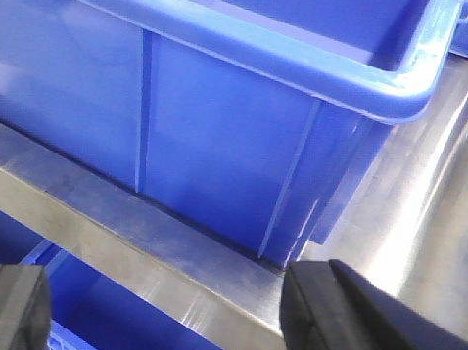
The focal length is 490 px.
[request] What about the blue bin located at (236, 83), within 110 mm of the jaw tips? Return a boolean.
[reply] false
